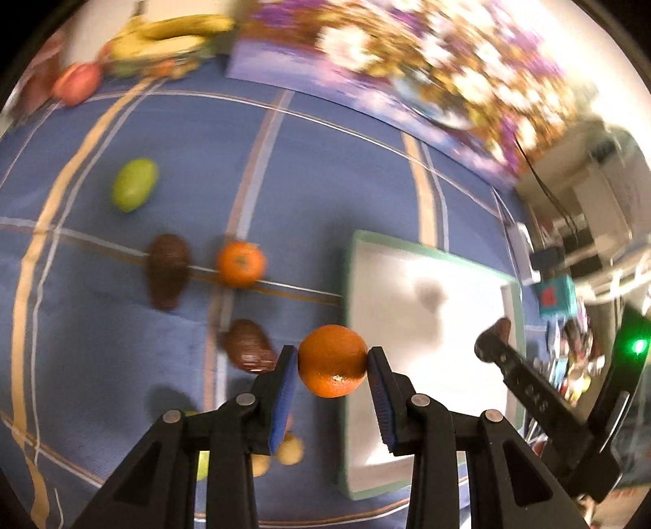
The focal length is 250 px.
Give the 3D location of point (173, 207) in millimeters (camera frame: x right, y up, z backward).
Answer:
(-138, 69, -182)

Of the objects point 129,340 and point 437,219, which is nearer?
point 129,340

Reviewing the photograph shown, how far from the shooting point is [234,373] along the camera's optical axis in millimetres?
171

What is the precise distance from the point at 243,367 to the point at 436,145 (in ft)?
1.44

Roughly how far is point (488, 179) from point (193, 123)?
0.52 meters

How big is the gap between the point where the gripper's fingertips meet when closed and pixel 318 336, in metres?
0.01

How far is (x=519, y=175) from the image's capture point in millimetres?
382

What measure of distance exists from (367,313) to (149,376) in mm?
194

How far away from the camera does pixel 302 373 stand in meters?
0.12

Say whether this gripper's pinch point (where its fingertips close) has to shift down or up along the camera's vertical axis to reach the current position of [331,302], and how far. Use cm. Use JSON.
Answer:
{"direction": "up", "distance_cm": 2.1}

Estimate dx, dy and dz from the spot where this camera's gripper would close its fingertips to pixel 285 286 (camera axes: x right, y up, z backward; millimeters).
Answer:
(-36, 35, -75)

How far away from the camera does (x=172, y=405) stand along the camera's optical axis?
0.14 meters

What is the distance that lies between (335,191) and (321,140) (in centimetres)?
7.9

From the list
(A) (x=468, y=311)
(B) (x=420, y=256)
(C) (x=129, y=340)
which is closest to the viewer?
(C) (x=129, y=340)

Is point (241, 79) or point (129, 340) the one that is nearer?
point (129, 340)

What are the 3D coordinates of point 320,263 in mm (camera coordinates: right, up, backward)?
(-8, 20, -222)

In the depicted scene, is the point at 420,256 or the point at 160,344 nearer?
the point at 160,344

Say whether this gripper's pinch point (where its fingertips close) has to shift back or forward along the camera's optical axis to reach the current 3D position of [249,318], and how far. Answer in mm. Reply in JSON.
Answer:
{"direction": "forward", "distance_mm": 57}

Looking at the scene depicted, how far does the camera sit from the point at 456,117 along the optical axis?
304 millimetres

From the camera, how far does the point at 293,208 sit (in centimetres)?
22.6

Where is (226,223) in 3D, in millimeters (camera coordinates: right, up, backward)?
(-89, 54, -199)

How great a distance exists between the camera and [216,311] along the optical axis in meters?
0.18

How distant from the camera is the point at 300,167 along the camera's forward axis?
0.790 ft

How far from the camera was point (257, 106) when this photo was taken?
24.7 cm

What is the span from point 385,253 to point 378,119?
0.812 feet

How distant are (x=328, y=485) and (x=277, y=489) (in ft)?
0.15

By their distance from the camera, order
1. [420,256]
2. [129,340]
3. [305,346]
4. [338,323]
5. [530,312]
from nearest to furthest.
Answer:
[305,346]
[129,340]
[338,323]
[420,256]
[530,312]
